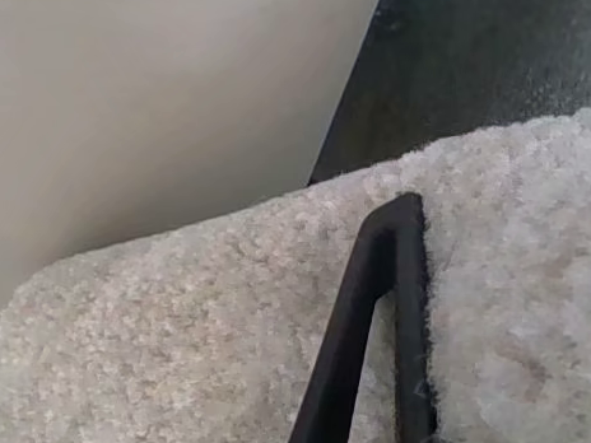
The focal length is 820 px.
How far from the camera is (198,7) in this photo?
0.23 meters

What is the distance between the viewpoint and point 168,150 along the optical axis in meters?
0.26

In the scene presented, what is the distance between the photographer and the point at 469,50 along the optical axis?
46.7 cm

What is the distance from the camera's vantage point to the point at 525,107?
1.419 feet

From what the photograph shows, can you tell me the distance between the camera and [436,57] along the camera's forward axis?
1.603 ft

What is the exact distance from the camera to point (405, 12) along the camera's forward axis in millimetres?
511

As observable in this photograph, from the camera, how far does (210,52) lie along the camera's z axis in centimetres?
24.3

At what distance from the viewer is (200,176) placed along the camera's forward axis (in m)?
0.28

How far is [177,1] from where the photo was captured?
228 mm
